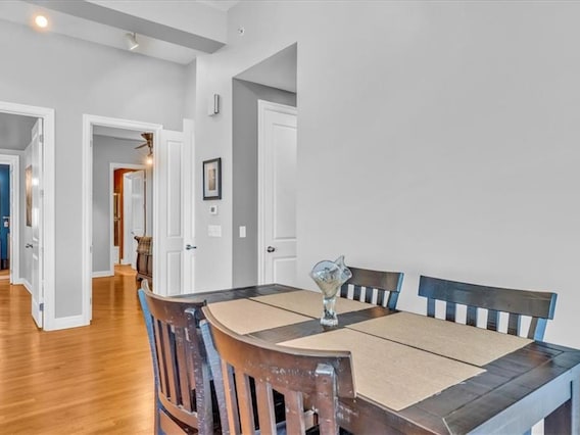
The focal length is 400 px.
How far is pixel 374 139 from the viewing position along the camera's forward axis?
2441 mm

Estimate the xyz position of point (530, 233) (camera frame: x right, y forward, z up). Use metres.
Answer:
(1.07, 1.80, -0.07)

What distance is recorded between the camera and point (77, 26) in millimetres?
3925

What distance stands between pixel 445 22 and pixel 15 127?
5.86 m

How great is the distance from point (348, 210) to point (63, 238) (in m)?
3.23

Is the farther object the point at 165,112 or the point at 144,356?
the point at 165,112

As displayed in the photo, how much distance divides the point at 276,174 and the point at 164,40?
1598mm

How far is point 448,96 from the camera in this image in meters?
2.09

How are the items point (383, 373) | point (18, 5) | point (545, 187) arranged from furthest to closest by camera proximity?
point (18, 5), point (545, 187), point (383, 373)

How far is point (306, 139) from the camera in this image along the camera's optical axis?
9.57 ft

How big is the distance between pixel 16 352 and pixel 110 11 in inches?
117

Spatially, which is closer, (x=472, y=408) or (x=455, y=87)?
(x=472, y=408)

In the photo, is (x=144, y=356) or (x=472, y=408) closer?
(x=472, y=408)

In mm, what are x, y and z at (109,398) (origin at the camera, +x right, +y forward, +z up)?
(-1180, 2572, -1185)

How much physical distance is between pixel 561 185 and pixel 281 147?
2.64 meters

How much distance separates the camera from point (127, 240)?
9461mm

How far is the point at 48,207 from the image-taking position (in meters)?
4.08

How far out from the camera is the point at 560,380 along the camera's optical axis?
109cm

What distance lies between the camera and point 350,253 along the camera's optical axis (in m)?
2.59

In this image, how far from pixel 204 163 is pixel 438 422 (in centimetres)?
352

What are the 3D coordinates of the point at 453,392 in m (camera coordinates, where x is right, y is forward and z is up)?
(0.39, 0.95, -0.41)

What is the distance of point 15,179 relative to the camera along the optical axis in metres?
6.99

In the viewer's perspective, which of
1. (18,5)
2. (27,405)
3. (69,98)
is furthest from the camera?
(69,98)
